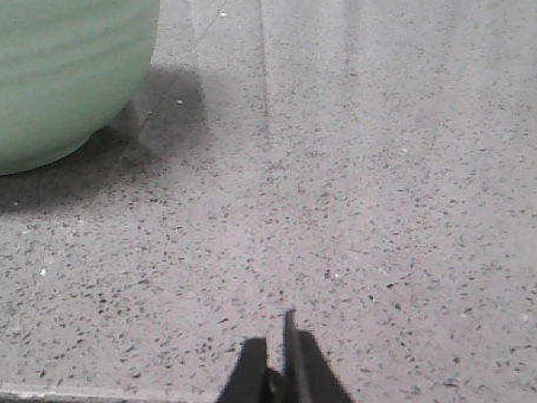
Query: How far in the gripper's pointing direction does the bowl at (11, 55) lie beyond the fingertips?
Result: Roughly 0.136 m.
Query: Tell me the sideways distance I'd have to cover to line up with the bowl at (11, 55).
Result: Roughly 0.103 m left for the bowl at (11, 55).
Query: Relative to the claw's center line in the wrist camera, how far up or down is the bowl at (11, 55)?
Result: Estimate: 0.051 m up.
